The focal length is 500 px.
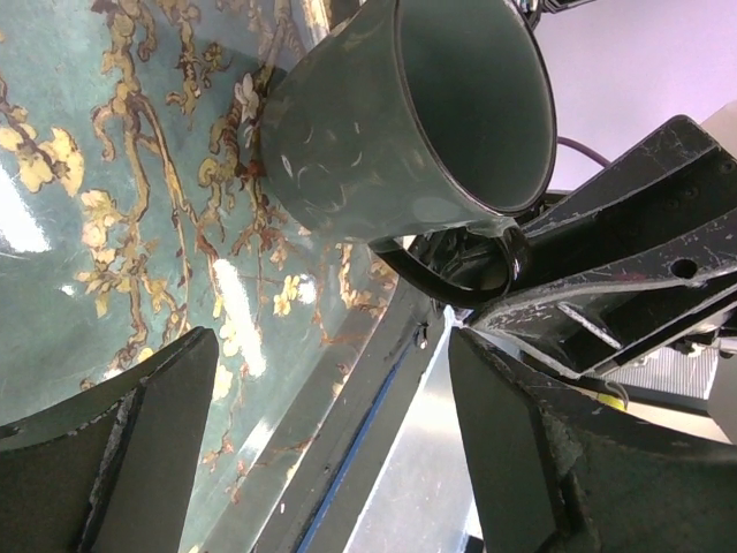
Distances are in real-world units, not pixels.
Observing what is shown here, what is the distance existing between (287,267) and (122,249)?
96mm

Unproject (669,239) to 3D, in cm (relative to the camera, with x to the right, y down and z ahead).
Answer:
(12.0, -1.5, 20.7)

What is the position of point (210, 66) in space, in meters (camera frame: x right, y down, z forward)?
(-0.059, -0.077, 0.179)

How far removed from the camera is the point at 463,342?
138 mm

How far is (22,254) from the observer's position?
127mm

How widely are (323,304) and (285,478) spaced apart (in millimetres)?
93

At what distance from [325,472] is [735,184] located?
0.256 metres

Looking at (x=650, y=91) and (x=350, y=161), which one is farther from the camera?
(x=650, y=91)

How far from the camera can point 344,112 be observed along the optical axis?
165mm

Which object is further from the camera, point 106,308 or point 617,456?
point 106,308

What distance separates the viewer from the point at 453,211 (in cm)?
16.4

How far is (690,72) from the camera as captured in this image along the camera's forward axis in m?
0.615

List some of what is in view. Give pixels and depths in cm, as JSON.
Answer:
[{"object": "mug", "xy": [411, 115], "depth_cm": 14.4}]

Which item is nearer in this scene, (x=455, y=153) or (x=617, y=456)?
(x=617, y=456)

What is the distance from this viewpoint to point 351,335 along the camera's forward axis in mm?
303

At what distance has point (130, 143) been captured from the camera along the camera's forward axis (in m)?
0.153

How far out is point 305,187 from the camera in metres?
0.197

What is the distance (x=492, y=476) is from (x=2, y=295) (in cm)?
13.1
